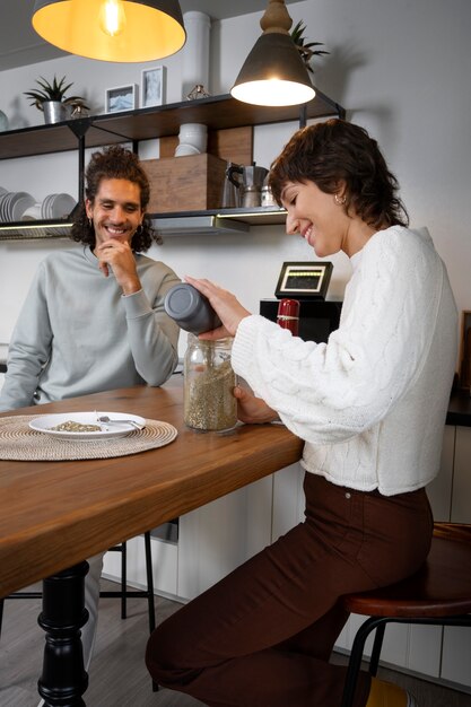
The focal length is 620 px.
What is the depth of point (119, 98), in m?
3.342
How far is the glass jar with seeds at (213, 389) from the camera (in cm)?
115.2
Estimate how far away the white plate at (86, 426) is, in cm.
108.9
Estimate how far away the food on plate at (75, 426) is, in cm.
105.8
